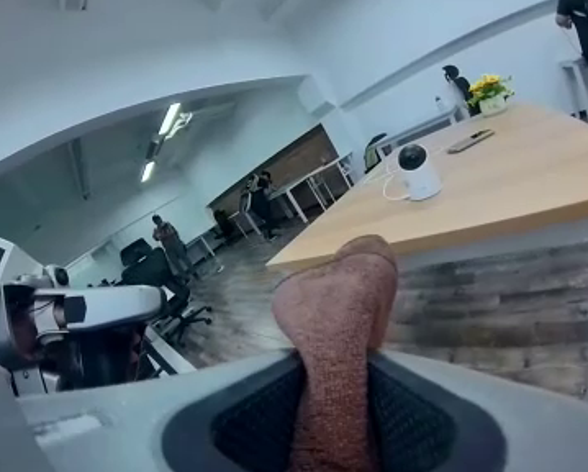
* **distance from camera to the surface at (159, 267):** 2.532 m.
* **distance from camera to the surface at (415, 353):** 0.957 m.
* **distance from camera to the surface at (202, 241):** 6.374 m.
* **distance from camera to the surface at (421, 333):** 1.027 m.
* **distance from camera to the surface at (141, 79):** 1.914 m.
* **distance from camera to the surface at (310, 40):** 3.121 m.
